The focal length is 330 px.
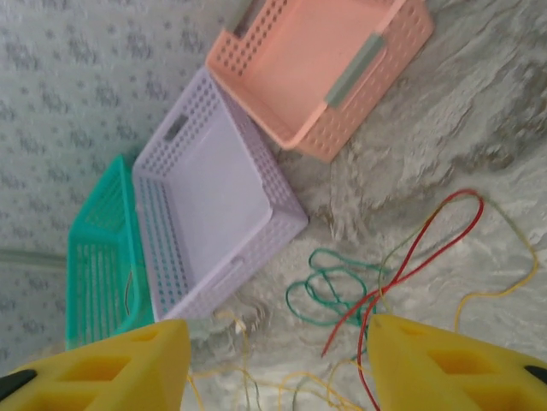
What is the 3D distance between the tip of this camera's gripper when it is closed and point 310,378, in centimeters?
32.2

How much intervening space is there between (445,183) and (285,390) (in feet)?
0.953

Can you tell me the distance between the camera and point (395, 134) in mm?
373

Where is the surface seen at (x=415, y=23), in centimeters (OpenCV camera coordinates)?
(14.5, -18.8, 34.0)

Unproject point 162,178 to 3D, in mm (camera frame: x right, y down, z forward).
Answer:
(-227, -56, 677)

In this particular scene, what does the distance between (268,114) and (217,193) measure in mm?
165

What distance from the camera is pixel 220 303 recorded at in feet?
1.613

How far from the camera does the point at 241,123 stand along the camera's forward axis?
0.475m

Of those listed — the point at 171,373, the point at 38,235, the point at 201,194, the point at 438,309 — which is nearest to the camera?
the point at 171,373

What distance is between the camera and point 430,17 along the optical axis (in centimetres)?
35.0

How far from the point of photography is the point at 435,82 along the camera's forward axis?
0.356m

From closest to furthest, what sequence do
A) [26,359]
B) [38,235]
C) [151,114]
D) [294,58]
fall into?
[294,58] → [151,114] → [26,359] → [38,235]

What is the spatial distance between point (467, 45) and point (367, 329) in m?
0.309

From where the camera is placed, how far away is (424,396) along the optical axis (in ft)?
0.201

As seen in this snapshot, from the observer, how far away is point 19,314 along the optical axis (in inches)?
31.33

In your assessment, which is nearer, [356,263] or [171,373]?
[171,373]

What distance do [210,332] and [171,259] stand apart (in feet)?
0.446

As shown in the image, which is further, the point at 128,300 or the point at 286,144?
the point at 128,300

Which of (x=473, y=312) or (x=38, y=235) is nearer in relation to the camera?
(x=473, y=312)

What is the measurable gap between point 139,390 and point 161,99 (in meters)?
0.652

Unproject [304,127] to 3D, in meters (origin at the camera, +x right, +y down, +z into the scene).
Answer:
(0.032, -0.084, 0.355)

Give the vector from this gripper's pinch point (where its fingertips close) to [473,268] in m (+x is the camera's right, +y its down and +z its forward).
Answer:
(0.173, 0.019, 0.197)

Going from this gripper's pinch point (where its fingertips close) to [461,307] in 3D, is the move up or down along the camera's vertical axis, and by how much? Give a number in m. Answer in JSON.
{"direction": "down", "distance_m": 0.053}

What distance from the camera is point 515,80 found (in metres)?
0.303

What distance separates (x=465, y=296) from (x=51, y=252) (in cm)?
99.0

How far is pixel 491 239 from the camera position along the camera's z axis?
28.6cm

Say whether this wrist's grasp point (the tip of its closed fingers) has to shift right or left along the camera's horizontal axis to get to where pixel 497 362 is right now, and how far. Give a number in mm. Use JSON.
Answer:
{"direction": "right", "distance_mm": 42}
